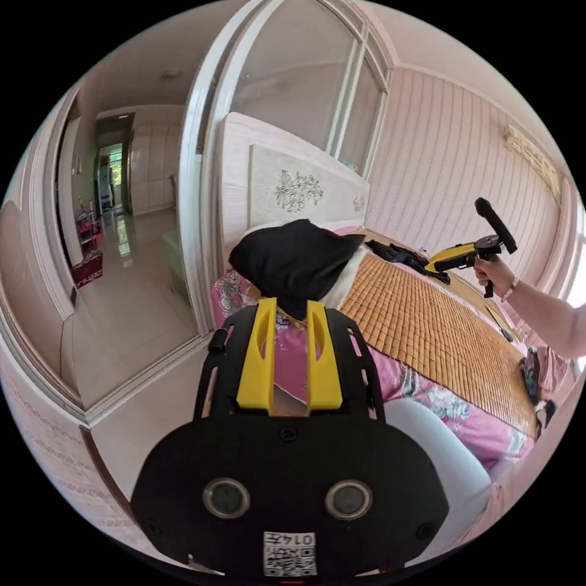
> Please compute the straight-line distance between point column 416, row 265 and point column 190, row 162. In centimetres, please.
Around 159.6 centimetres.
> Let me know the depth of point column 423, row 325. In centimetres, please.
Around 58.2 centimetres.
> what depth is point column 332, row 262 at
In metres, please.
Around 0.432 metres.
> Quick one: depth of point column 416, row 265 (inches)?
Around 46.4 inches.
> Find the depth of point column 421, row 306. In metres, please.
Around 0.709 metres.
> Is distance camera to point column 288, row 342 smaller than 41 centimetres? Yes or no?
No.
